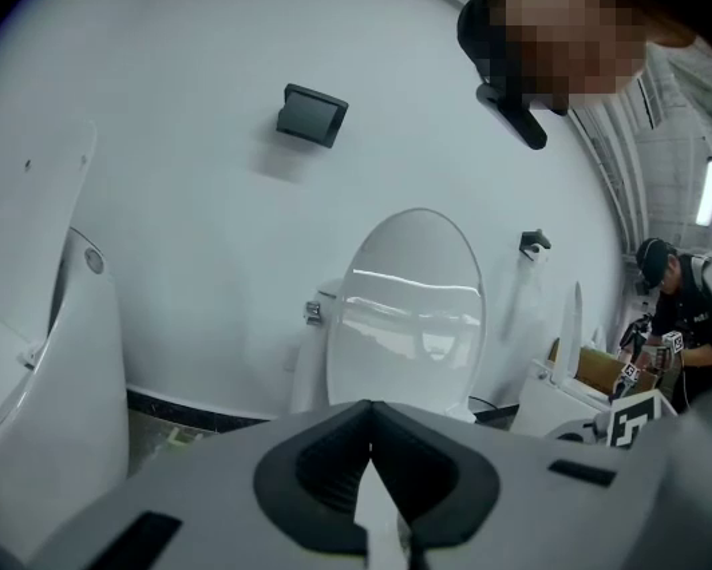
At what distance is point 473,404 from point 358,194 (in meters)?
1.154

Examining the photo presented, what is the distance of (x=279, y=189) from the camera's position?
530mm

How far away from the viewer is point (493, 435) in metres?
0.053

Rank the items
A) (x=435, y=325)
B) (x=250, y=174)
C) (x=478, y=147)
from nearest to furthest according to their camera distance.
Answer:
(x=435, y=325)
(x=250, y=174)
(x=478, y=147)

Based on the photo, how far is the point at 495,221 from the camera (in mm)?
761

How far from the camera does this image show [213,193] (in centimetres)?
48.1

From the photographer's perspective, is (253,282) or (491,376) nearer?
(253,282)

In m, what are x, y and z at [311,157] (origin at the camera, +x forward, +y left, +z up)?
(0.541, 0.132, 0.374)

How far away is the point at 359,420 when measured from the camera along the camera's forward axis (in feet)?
0.269

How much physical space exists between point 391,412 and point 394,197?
64.5 cm

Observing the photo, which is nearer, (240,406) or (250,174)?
(250,174)

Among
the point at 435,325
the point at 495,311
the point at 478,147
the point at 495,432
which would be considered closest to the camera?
the point at 495,432

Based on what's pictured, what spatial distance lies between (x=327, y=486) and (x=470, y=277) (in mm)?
455

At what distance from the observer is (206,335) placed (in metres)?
0.517

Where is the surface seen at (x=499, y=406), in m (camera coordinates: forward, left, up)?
(0.986, -0.930, -0.770)

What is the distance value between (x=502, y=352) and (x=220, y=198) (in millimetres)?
1371

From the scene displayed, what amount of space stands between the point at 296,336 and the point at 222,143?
1.999ft

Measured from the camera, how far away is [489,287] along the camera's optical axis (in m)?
0.794

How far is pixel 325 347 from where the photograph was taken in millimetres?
298

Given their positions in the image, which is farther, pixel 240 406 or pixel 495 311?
pixel 495 311

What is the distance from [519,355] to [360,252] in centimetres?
126.0

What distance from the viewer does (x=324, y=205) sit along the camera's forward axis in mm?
568

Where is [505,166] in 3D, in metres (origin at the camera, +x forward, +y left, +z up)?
(0.747, -0.683, 0.574)
